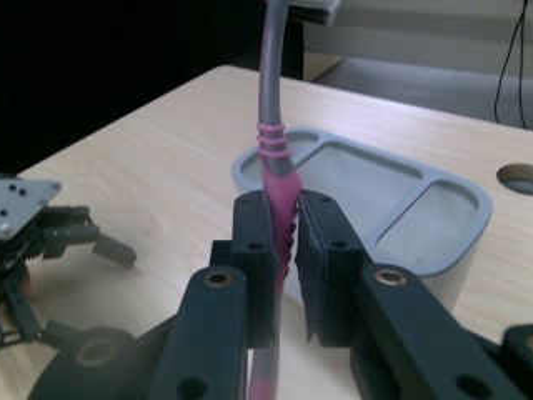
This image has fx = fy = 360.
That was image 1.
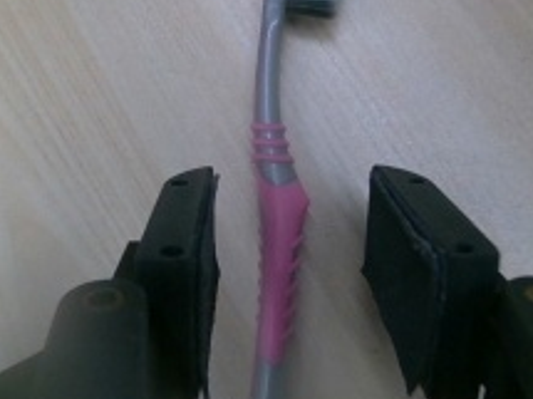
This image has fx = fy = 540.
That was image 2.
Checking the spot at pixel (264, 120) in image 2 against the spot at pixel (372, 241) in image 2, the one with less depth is the spot at pixel (372, 241) in image 2.
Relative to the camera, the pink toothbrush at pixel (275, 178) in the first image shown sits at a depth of 91 mm.
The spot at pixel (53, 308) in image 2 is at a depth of 129 mm.
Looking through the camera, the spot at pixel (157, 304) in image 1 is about 312 mm away.
